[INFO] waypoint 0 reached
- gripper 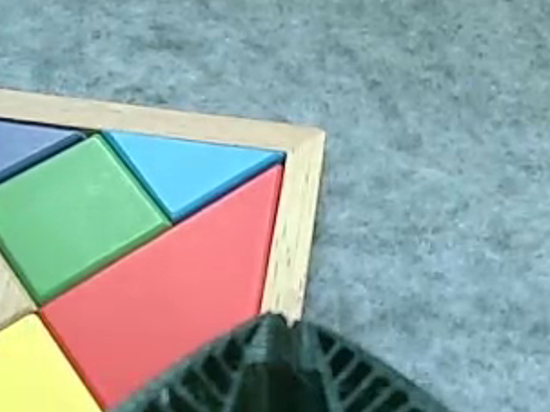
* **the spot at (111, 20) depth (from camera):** 24.8 cm
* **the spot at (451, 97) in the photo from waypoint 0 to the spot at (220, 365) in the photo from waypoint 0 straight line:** 14.3 cm
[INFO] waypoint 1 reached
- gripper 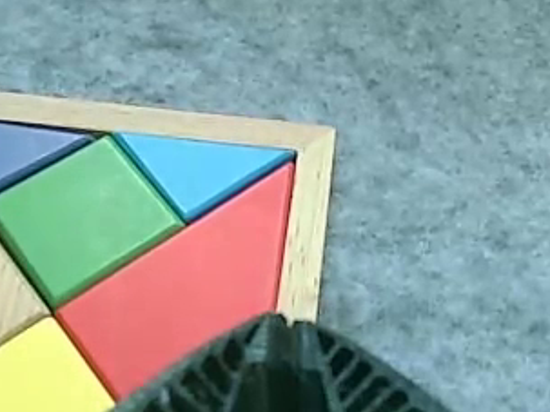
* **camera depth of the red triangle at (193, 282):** 19.1 cm
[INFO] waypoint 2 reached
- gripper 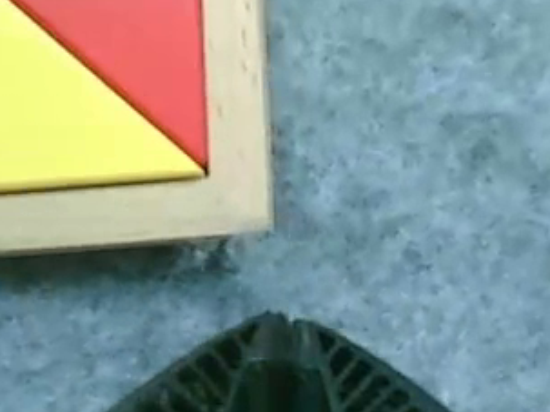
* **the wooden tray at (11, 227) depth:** 13.5 cm
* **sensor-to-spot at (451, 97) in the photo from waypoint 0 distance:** 23.2 cm
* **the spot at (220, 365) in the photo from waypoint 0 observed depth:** 11.3 cm
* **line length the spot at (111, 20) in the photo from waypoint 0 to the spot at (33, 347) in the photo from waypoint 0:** 10.9 cm
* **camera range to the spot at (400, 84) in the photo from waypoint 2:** 13.8 cm
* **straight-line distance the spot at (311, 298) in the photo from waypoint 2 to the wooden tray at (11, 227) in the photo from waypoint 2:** 4.9 cm
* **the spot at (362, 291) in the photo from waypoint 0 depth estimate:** 19.9 cm
